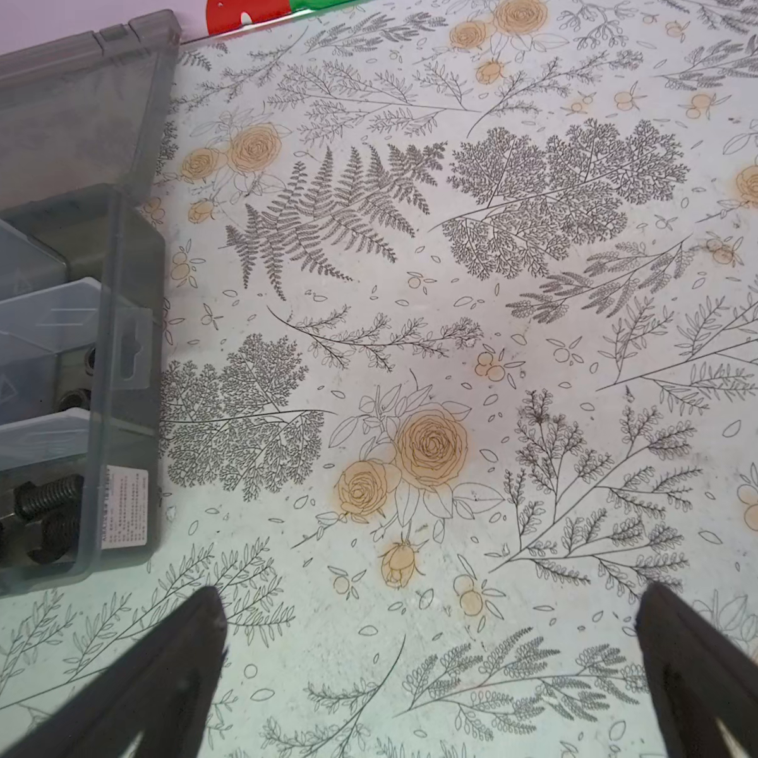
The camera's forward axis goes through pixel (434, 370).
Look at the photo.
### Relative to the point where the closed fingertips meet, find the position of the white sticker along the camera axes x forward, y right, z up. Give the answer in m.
0.109, -0.145, -0.016

